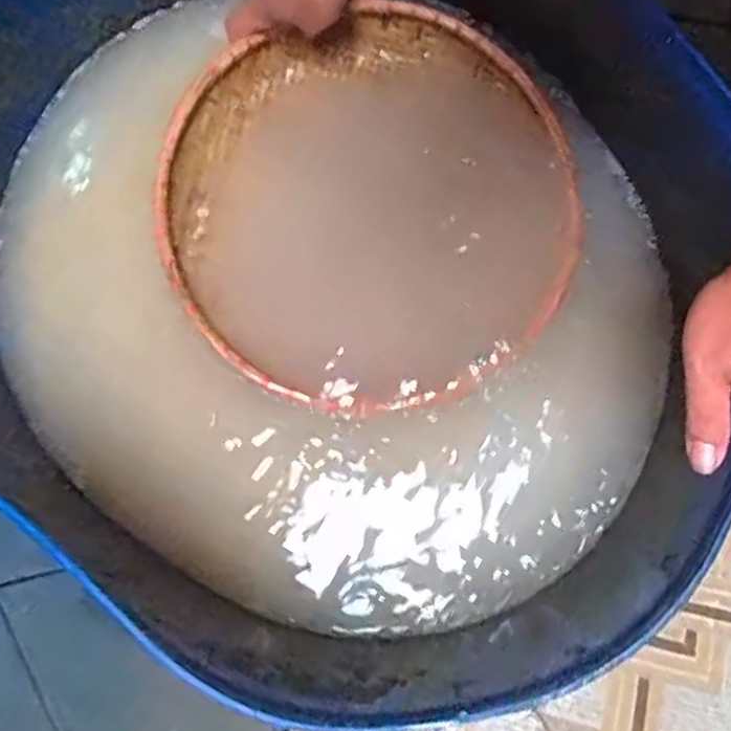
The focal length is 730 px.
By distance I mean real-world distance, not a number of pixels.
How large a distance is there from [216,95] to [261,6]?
99 mm

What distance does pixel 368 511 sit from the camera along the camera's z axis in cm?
60.8

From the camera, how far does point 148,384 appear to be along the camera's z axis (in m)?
0.688

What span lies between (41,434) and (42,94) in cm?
29.6

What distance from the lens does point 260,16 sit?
591 millimetres

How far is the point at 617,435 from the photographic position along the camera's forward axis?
0.603 metres

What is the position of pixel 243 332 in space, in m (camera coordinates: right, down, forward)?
(-0.102, -0.034, 0.640)

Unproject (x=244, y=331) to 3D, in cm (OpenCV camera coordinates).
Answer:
(-10.1, -3.5, 64.0)

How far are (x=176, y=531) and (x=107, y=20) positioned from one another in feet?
1.508

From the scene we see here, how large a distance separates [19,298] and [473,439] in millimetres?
413

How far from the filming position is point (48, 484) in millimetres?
634

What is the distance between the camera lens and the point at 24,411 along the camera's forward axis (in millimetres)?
643

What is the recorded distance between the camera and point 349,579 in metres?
0.596

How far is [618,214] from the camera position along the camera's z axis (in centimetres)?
63.8

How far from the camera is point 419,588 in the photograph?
597 millimetres

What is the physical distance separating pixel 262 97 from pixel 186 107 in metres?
0.077

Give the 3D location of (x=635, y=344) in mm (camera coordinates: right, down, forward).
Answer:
(238, -23, 619)

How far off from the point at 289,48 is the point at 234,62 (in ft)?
0.178
